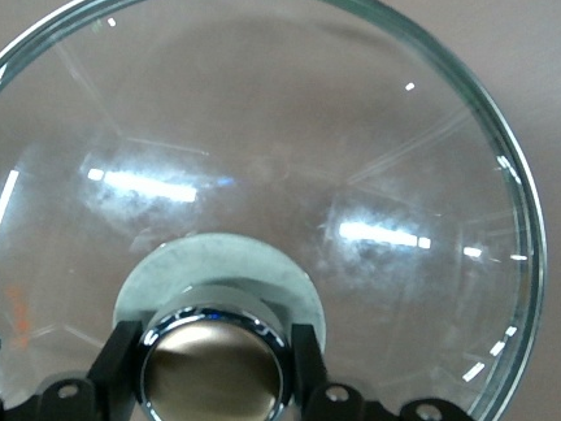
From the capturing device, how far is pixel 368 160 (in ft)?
0.732

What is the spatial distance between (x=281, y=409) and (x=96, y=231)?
10.8 cm

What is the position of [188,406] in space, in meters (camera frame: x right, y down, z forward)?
(-0.025, 0.053, 0.139)

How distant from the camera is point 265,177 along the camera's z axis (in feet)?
0.730

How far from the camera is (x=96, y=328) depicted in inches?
8.30

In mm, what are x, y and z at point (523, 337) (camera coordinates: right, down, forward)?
(91, 47, 199)

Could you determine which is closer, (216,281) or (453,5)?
(216,281)

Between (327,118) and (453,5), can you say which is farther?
(453,5)

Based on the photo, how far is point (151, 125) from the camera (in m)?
0.209

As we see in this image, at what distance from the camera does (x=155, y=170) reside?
208 mm

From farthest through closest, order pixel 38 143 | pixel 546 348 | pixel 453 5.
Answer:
pixel 546 348 → pixel 453 5 → pixel 38 143

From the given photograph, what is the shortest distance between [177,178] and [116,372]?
0.099m

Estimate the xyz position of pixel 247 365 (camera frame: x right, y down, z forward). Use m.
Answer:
(-0.009, 0.042, 0.139)

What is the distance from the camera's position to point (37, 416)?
0.360ft

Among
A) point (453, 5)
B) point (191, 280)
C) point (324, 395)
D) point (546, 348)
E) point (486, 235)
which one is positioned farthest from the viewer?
point (546, 348)

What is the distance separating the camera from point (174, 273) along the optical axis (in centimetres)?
15.9

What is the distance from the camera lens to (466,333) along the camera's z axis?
215mm

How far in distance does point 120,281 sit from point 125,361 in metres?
0.077

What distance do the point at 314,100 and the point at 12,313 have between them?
0.155 m

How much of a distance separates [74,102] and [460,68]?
0.474 feet

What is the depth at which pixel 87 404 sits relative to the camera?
0.364ft

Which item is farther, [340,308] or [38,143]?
[340,308]
